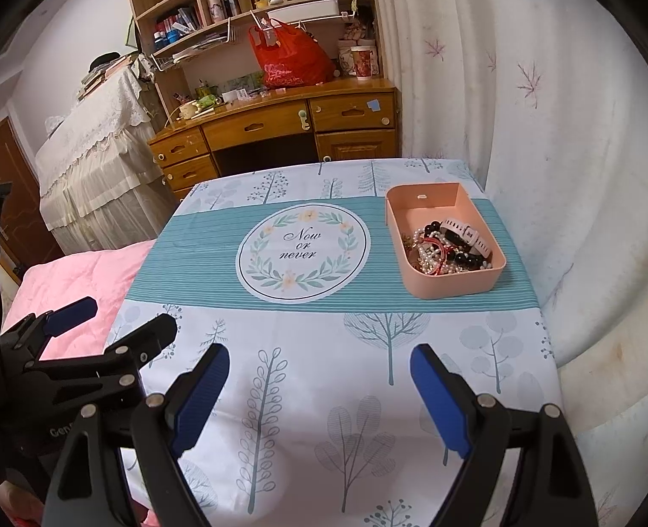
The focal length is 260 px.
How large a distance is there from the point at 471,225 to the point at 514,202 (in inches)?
3.36

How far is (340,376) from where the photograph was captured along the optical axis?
252 millimetres

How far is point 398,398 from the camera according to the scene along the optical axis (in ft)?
0.740

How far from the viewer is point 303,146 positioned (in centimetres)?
111.7

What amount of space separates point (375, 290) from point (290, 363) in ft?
0.441

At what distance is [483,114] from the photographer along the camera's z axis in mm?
397

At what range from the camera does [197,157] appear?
1085 mm

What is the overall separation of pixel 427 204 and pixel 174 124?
4.375 ft

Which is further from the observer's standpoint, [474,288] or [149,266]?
[149,266]

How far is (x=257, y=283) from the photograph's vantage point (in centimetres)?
35.4

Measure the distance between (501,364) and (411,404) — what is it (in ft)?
0.370

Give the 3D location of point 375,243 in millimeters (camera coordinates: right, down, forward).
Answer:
(74, -29, 368)

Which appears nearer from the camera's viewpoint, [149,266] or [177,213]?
[149,266]

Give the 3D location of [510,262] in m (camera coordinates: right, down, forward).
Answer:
(0.270, -0.004, 0.307)

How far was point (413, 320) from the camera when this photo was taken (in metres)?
0.281

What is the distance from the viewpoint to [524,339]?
0.232 metres

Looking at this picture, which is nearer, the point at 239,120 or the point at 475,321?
the point at 475,321

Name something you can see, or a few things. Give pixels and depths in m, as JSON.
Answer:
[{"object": "peach plastic box", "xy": [451, 284], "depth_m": 0.271}]
